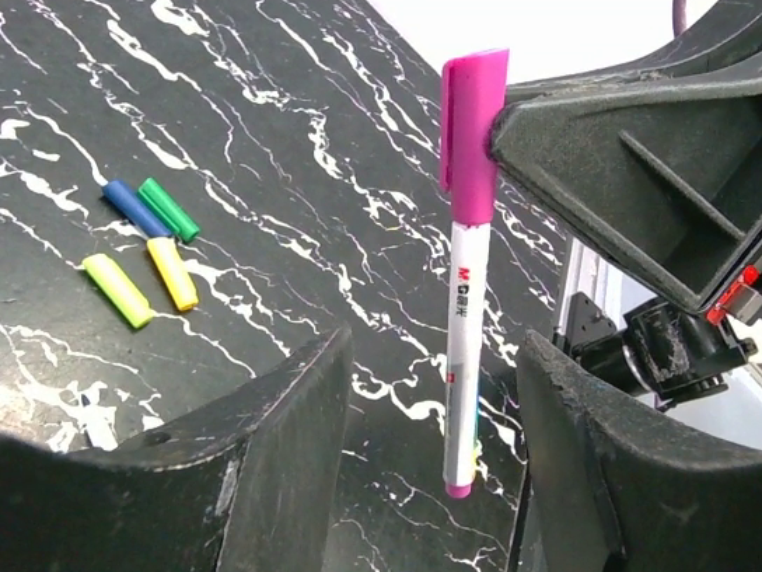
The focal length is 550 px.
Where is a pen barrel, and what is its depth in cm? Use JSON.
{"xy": [104, 271], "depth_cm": 27.6}
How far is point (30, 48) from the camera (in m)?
0.312
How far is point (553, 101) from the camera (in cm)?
12.6
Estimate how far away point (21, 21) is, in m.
0.316
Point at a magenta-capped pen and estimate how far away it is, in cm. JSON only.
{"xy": [474, 80], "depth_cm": 12.0}
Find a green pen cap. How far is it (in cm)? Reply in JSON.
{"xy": [150, 192], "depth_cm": 31.1}
